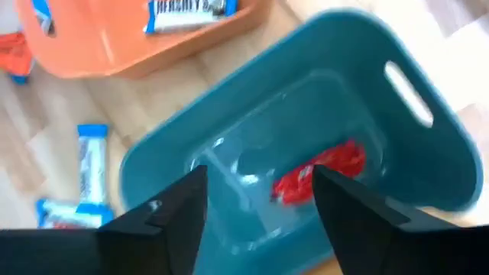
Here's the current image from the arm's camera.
Prompt: Suppose a grasp at the current spot misses the red candy @ (x=344, y=157). Seen from the camera, which side of the empty grasp is the red candy @ (x=344, y=157) on, right or left?
[A] right
[B] left
Response: A

Prompt: Turning the camera which way, right or left, would succeed in moving the red candy @ (x=344, y=157) toward the centre of the frame?
[A] right
[B] left
Response: A

